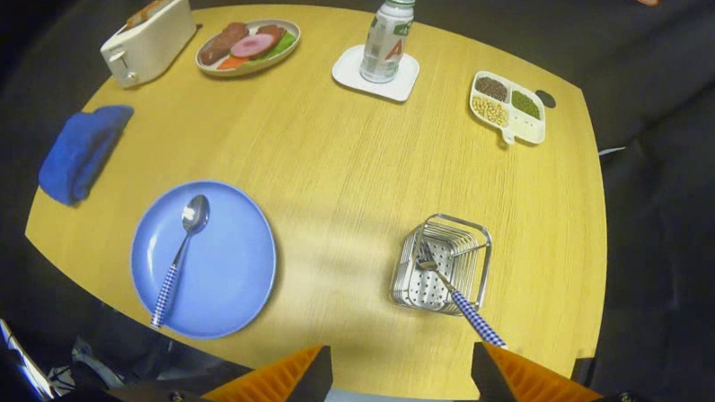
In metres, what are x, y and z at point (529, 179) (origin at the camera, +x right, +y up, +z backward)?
(0.276, 0.047, -0.422)

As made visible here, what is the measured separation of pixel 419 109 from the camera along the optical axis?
454 mm

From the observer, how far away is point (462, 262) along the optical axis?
0.355 m

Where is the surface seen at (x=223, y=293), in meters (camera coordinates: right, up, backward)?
(-0.170, -0.123, -0.320)

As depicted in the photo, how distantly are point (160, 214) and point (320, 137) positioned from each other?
0.840ft

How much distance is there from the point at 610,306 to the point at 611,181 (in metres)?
0.388

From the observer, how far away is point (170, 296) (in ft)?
0.985

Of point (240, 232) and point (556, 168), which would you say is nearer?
point (240, 232)

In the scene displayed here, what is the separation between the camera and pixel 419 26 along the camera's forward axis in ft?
1.807

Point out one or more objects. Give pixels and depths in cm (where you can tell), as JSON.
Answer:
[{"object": "wire cutlery holder", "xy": [442, 264]}, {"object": "blue plate", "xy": [204, 258], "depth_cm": 33.5}]

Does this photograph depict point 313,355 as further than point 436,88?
No

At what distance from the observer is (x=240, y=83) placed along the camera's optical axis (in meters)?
0.446

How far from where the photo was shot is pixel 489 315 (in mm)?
332

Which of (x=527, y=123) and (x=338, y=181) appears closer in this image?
(x=338, y=181)

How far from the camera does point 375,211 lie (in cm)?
38.2

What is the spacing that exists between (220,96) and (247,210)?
0.830 feet

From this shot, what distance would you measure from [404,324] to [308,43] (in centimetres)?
57.6

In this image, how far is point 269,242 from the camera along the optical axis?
335 millimetres
